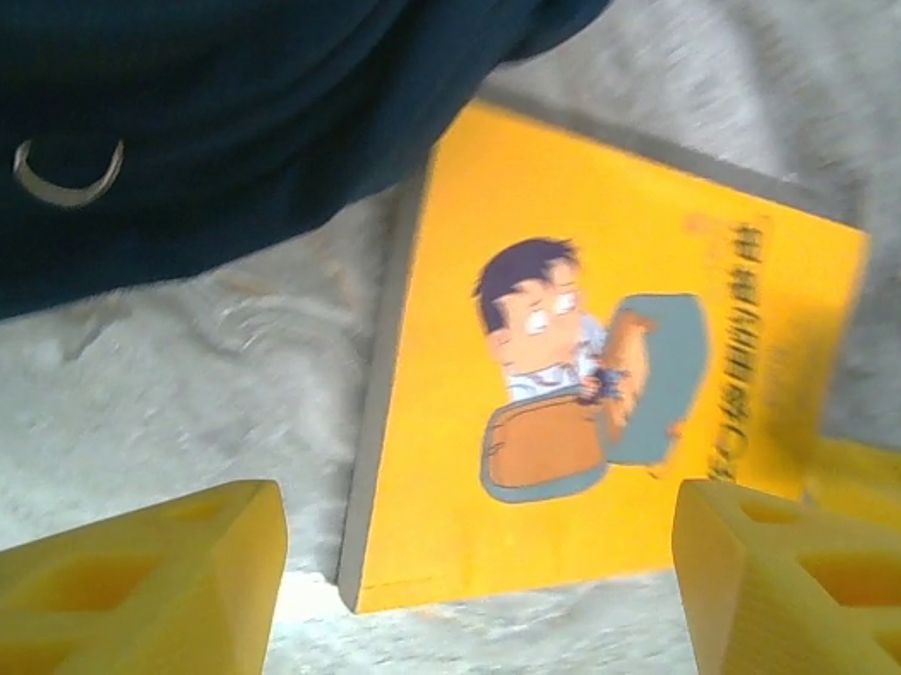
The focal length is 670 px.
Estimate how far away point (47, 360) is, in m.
0.15
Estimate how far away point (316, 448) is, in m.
0.19
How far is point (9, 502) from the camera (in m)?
0.15
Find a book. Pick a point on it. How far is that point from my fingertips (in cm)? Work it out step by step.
Where the fingertips would meet: at (478, 517), depth ≈ 9.3 cm
Book: at (615, 314), depth ≈ 22.2 cm
Ahead = object depth − fingertip depth = 22.2 − 9.3 = 12.9 cm
Right of the fingertips ≈ 4.7 cm
Down from the fingertips ≈ -1.9 cm
Total distance = √(ahead² + right² + down²) = √(12.9² + 4.7² + (-1.9)²) = 13.9 cm
